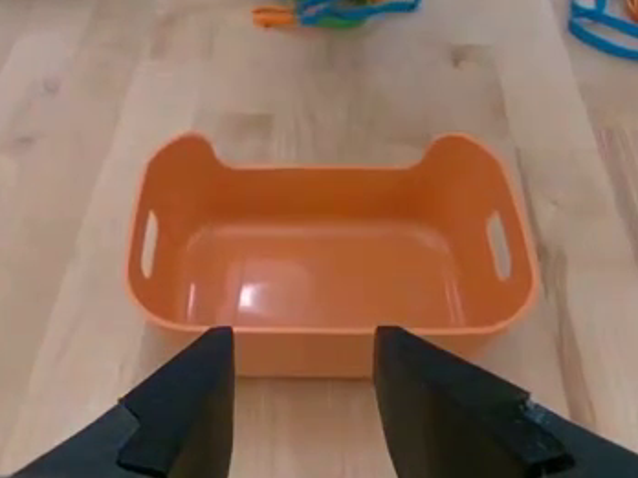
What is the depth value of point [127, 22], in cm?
41.6 cm
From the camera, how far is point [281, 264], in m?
0.290 m
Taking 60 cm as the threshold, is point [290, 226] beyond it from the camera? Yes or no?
No
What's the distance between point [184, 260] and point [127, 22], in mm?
225 mm
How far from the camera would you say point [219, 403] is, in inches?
3.2 in
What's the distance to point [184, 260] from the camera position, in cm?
28.3 cm
